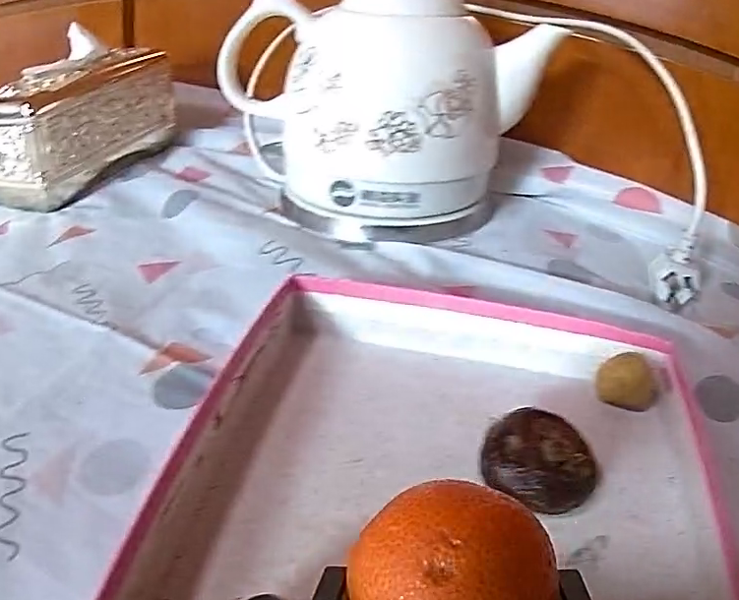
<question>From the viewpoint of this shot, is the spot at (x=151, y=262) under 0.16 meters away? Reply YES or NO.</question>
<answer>NO</answer>
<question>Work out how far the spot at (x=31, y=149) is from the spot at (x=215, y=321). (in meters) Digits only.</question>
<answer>0.253</answer>
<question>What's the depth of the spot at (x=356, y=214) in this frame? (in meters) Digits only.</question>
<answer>0.389</answer>
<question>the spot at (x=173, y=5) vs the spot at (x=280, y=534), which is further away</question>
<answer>spot at (x=173, y=5)</answer>
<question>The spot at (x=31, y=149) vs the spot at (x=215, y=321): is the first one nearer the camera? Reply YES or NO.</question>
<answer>NO</answer>
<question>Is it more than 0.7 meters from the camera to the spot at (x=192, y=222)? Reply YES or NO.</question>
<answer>NO</answer>
